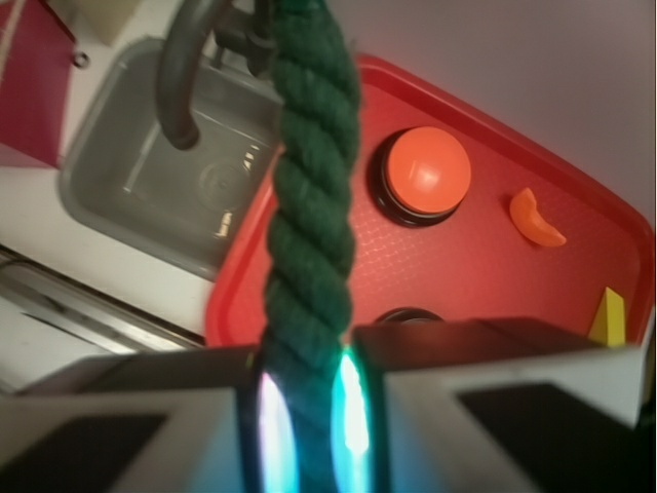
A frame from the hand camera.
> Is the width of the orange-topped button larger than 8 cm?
no
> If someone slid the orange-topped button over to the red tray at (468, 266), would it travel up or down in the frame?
down
